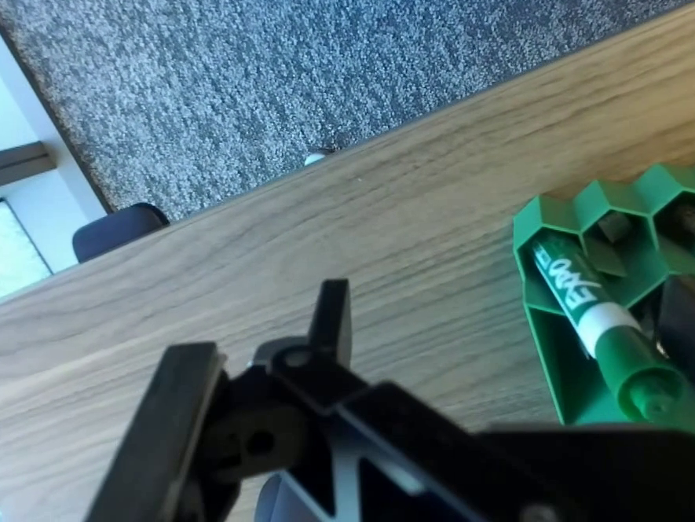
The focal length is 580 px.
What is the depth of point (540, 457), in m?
0.090
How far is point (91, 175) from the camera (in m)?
1.170
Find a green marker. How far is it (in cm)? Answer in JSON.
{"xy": [644, 381], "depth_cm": 14.6}
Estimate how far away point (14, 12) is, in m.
1.070
